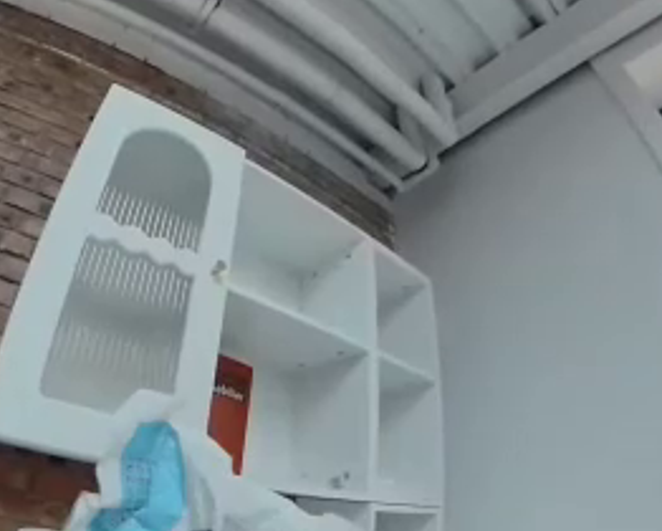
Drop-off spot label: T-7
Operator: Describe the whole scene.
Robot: A white cabinet with a glazed, arched-panel door stands open, with a red book-like item on one of its shelves. Crumpled white and blue material is in the foreground. Behind are a brick wall and a plain grey wall, with pale pipes running along the ceiling.
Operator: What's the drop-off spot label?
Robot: T-7
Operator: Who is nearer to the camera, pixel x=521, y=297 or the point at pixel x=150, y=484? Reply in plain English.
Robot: the point at pixel x=150, y=484
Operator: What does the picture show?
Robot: A white cabinet with an open door and mostly empty shelves, standing by a brick wall and seen from below at a tilt.
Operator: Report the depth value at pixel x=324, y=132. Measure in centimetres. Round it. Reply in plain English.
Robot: About 156 centimetres.
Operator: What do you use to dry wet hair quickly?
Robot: A hair dryer
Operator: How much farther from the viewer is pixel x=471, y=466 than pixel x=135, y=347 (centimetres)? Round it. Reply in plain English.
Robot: Depth difference is 76 centimetres.
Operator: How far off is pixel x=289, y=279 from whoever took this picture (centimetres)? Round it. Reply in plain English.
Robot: Around 113 centimetres.
